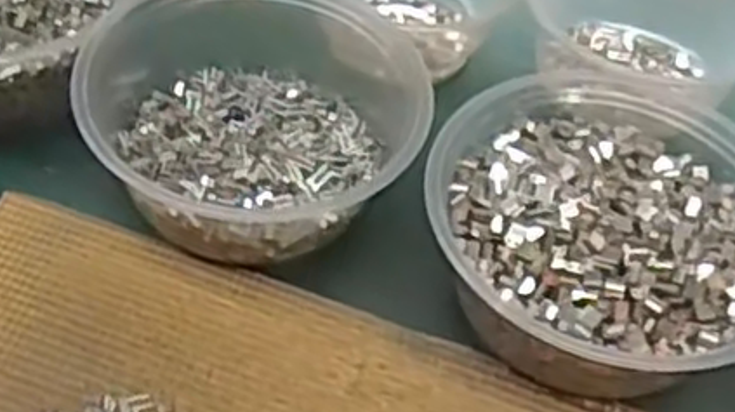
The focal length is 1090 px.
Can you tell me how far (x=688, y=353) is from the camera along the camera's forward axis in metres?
0.368

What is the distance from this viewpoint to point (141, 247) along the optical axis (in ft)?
1.383

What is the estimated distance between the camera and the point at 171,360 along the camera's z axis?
0.390m

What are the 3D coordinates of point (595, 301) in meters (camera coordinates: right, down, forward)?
(0.077, 0.032, 0.375)

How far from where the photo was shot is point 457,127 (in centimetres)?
41.6

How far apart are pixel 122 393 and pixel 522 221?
0.154 m

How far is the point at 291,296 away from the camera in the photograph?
416mm

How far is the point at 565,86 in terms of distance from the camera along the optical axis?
508 millimetres

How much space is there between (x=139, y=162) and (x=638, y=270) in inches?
7.50

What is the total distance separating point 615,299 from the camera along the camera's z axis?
37.5 centimetres

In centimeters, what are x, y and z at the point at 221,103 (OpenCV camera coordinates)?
(-6.2, -4.3, 45.9)

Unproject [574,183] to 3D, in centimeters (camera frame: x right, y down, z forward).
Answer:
(7.5, -0.8, 40.6)

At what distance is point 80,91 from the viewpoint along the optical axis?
40.0cm

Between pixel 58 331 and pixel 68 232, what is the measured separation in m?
0.046

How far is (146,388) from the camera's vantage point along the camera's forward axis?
0.381m

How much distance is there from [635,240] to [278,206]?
0.128 m

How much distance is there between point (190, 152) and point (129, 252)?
0.157 feet

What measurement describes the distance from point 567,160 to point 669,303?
0.070 metres
